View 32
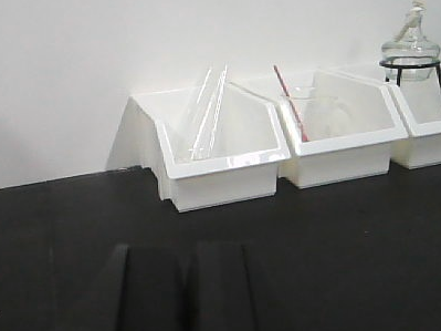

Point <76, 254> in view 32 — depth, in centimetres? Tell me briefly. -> 57.9 cm, roughly.
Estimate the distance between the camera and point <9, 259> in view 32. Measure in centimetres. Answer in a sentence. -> It's about 57.6 cm away.
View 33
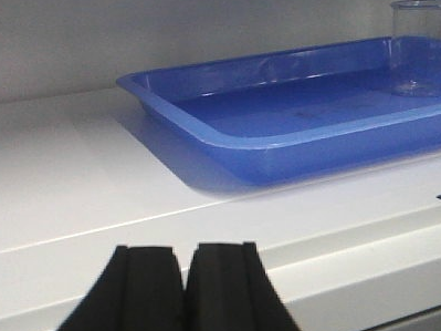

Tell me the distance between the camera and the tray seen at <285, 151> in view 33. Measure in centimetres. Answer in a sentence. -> The camera is 28.7 cm from the tray seen at <285, 151> in view 33.
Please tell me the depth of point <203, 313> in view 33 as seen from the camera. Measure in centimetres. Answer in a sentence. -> It's 8.6 cm away.
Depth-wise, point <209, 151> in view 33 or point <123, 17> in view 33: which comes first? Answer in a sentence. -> I'd say point <209, 151> in view 33.
